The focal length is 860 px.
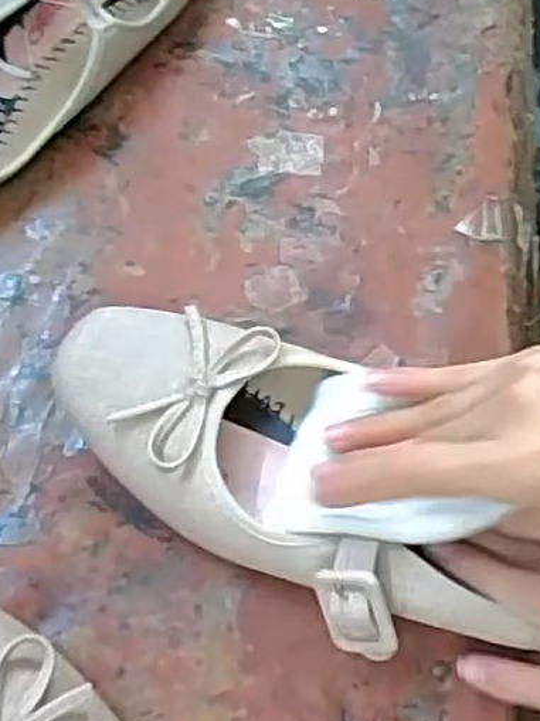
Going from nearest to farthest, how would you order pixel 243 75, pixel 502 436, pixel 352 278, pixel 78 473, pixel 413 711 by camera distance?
pixel 502 436 → pixel 413 711 → pixel 78 473 → pixel 352 278 → pixel 243 75

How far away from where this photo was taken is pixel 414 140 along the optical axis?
1.478ft

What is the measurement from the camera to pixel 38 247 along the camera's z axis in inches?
16.79

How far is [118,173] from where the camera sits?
0.442 m

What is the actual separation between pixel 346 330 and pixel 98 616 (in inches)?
6.41

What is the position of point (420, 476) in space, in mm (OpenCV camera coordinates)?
(51, 38, 292)

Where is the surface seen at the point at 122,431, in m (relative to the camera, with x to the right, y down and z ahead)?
(-0.058, 0.027, 0.347)

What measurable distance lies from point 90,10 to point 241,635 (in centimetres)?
30.0

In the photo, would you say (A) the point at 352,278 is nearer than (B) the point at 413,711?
No

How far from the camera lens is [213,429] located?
0.347 metres

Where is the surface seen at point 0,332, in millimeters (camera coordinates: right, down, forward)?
(-125, -14, 408)

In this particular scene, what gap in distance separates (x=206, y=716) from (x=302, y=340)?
0.530 ft

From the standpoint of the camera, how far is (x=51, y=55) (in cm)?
45.6

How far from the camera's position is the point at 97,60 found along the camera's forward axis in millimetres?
424

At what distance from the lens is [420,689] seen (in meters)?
0.342

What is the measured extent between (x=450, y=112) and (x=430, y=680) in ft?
0.931

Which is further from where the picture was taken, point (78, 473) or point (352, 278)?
point (352, 278)

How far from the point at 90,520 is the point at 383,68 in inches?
11.33

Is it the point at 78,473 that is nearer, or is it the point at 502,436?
the point at 502,436

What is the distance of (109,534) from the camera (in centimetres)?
36.8

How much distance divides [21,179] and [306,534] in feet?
0.782

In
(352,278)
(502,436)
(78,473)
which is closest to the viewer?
(502,436)

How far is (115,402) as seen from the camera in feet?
1.153
